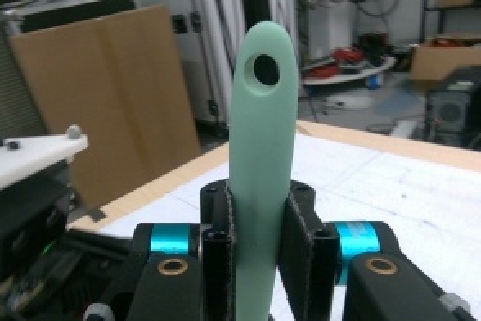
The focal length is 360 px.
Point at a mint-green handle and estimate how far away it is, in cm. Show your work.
Position in the image: (262, 197)
Edges: (230, 192), (287, 196)
Apparent span = √((287 − 230)² + (196 − 192)²) = 57 px
Actual span ≈ 1.6 cm
Distance = focal length × actual span ÷ apparent span = 360 × 1.6 ÷ 57 = 10.1 cm
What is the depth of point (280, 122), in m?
0.087
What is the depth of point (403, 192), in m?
0.427
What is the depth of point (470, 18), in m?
2.742
